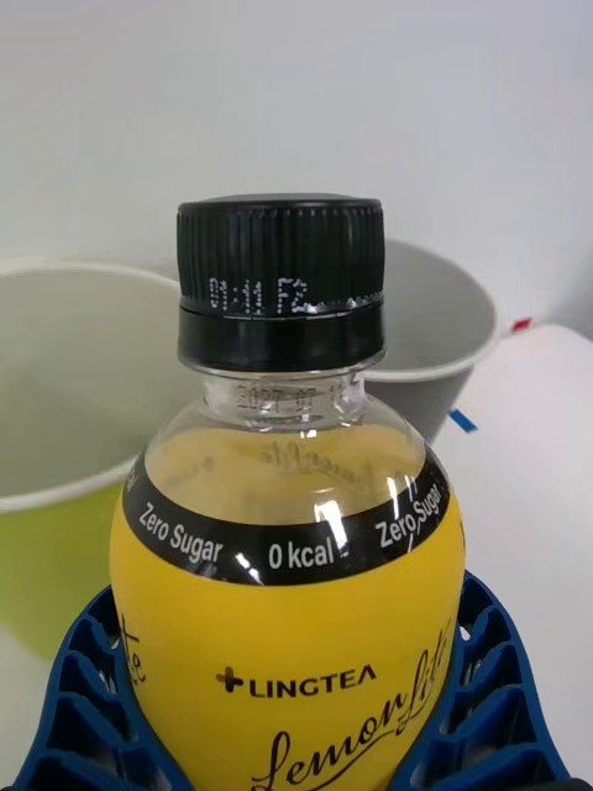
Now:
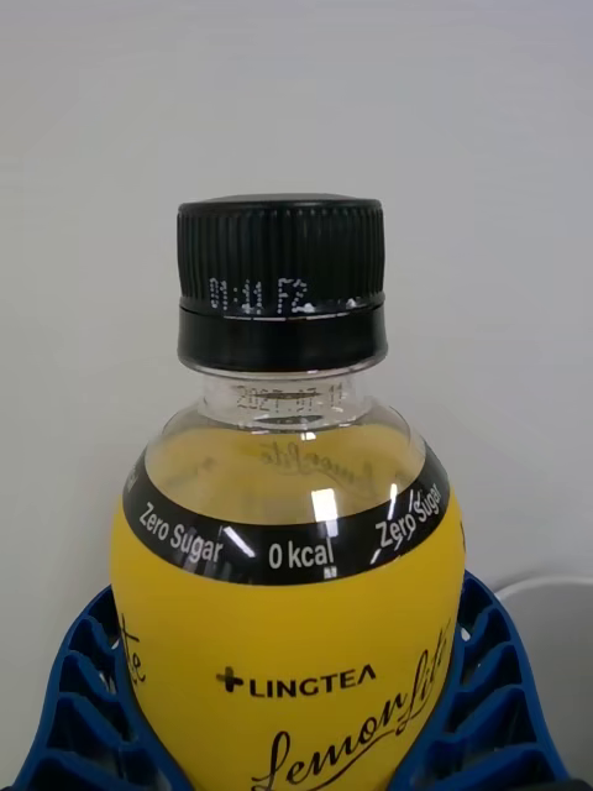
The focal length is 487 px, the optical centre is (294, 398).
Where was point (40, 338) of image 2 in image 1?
out of view
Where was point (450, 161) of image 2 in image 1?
out of view
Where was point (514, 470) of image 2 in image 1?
[285, 122]
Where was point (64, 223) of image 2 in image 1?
out of view
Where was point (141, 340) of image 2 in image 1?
out of view
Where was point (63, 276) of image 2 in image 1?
out of view
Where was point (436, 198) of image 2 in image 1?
out of view
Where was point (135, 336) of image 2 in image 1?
out of view
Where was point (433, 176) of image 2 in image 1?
out of view
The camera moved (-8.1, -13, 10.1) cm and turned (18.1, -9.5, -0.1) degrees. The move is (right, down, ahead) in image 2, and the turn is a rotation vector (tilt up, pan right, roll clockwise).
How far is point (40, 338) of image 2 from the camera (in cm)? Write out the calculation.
Same point in image 1: out of view, so can't triangulate
Estimated depth ≈ 24.7 cm
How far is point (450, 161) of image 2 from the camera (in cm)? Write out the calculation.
Same point in image 1: out of view, so can't triangulate
Estimated depth ≈ 28.4 cm
